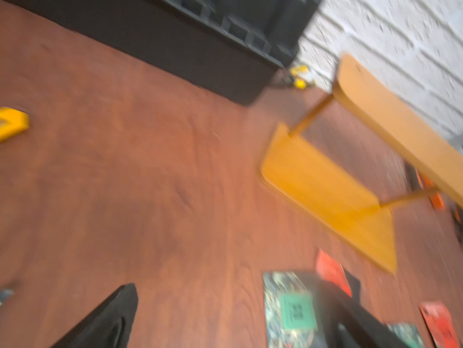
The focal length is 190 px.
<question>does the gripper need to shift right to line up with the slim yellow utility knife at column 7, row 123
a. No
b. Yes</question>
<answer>a.</answer>
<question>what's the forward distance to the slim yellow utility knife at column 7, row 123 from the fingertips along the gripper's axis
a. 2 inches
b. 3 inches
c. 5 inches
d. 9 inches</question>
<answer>c.</answer>
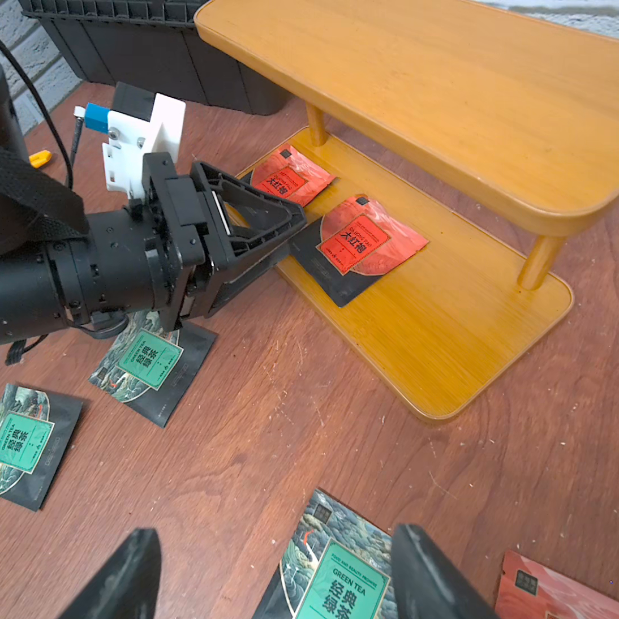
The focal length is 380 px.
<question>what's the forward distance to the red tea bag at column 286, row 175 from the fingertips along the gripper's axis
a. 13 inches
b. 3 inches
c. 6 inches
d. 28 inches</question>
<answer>a.</answer>
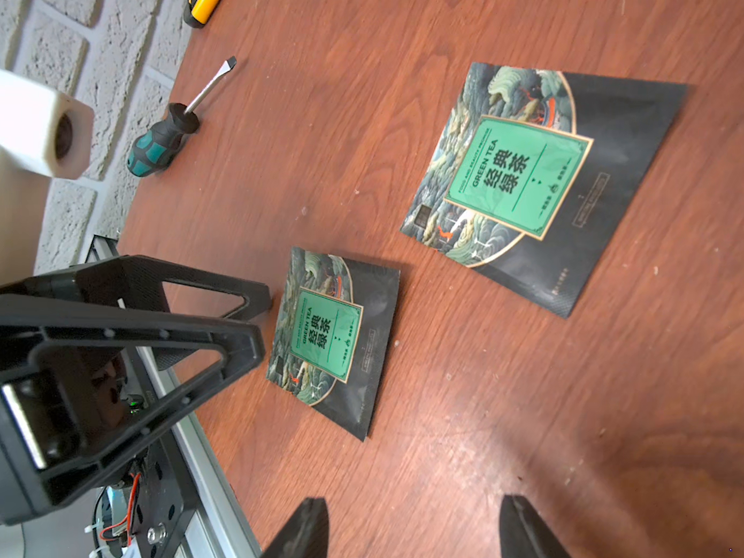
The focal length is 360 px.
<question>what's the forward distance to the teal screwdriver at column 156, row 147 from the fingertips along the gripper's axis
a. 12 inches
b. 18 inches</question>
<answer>a.</answer>
